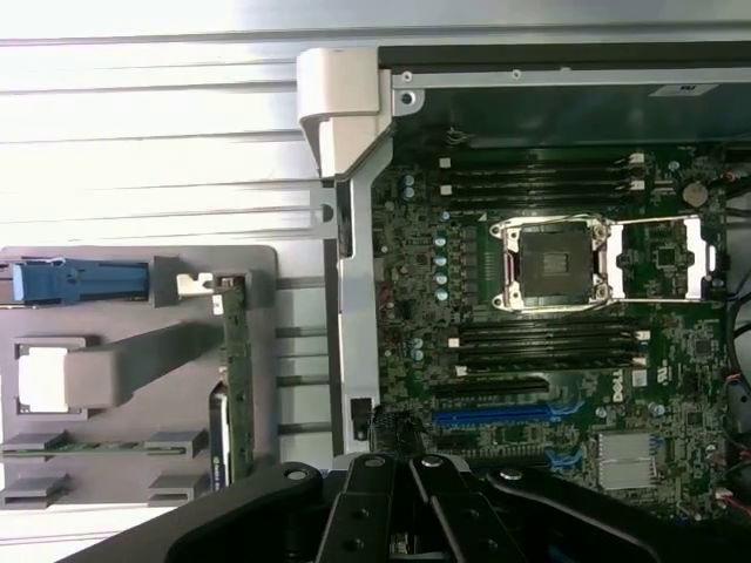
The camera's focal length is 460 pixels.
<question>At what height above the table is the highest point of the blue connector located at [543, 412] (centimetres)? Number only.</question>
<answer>2.9</answer>
